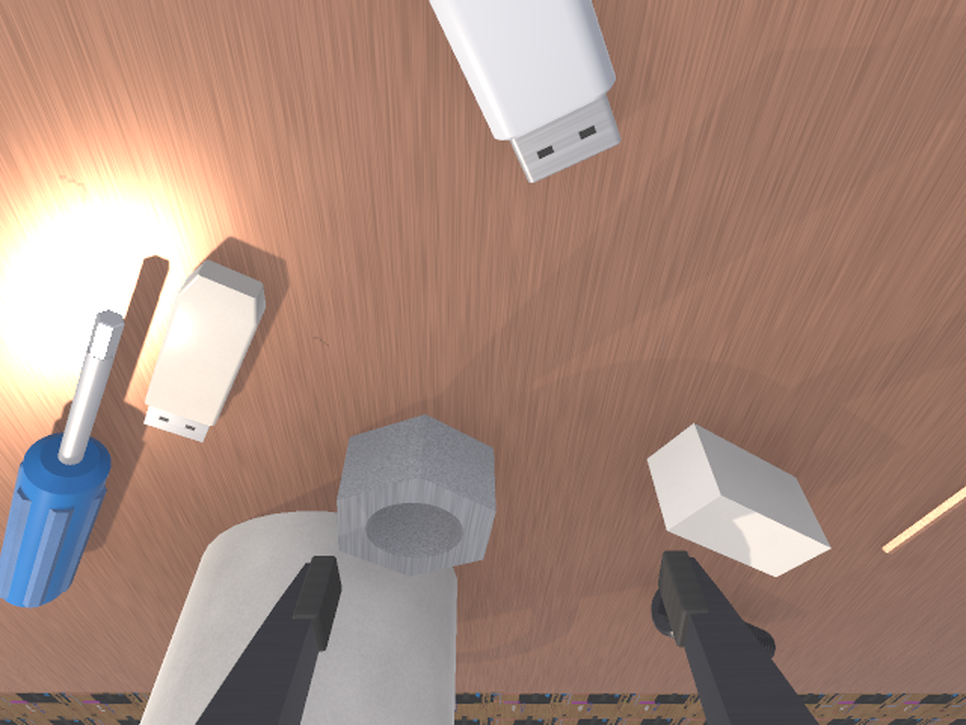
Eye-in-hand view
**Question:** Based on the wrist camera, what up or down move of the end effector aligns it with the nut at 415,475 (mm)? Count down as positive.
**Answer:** -21

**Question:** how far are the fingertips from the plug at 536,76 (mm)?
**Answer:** 105

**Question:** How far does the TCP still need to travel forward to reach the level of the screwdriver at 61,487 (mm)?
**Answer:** 10

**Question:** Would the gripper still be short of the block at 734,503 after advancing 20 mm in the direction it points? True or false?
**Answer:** False

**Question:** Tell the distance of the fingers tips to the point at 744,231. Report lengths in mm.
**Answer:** 92

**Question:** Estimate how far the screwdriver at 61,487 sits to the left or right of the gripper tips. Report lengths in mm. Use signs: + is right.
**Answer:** -105

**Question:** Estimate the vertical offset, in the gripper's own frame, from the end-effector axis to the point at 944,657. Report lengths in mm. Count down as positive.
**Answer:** 124

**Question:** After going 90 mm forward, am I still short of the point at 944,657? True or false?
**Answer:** False

